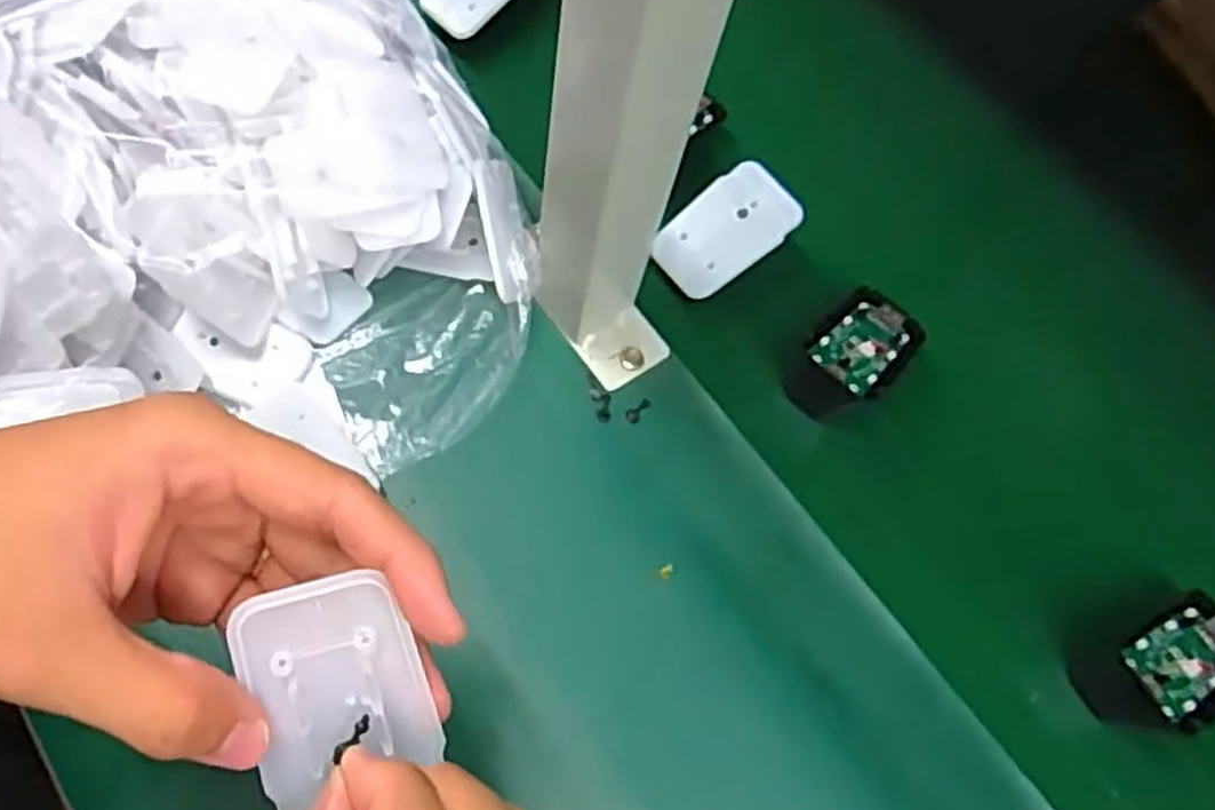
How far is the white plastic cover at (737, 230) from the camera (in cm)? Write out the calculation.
Endpoints: (670, 281), (778, 181)
Real size ≈ 7.4 cm
Apparent size = sqrt((778 - 670)^2 + (281 - 181)^2) = 147 px
Focal length ≈ 890 px
Distance = focal length * real size / apparent size = 890 * 7.4 / 147 = 44.8 cm
